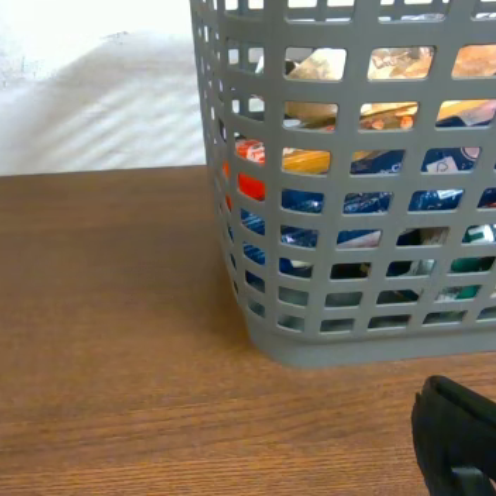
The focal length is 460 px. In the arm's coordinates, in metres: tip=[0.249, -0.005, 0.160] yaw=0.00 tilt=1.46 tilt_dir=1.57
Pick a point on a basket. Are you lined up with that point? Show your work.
Basket: pixel (422, 250)
Spot straight below the gripper: below the picture
Offset right in the picture ~ 0.122 m
Offset up in the picture ~ 0.144 m
Picture right, in the arm's axes = (cos(yaw), sin(yaw)) = (cos(0.00), sin(0.00)) = (1.000, 0.000)
Picture up, in the arm's axes = (-sin(yaw), cos(yaw)) = (0.000, 1.000)
Move = offset right * picture right + offset up * picture up = 0.122 * (1.000, 0.000) + 0.144 * (0.000, 1.000) = (0.122, 0.144) m
New position = tip + move = (0.249, -0.005) + (0.122, 0.144) = (0.371, 0.139) m
Length of the move = sqrt(0.122**2 + 0.144**2) = 0.189 m
Lined up (within 0.02 m)? 0.189 >= 0.02, so no
